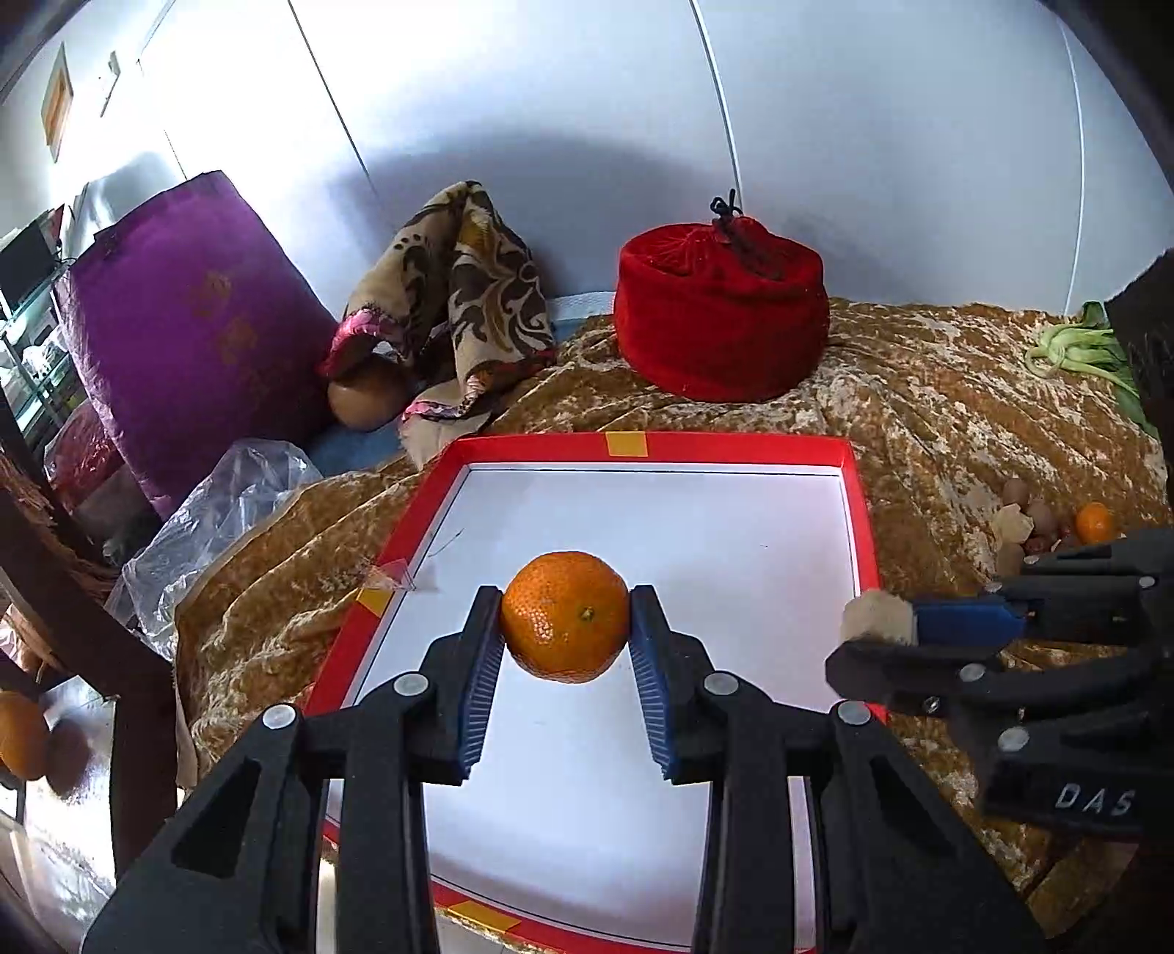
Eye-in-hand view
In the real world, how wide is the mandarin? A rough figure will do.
3 centimeters
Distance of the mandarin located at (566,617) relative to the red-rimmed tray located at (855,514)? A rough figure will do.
18 centimeters
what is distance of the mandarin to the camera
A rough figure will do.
10 centimeters
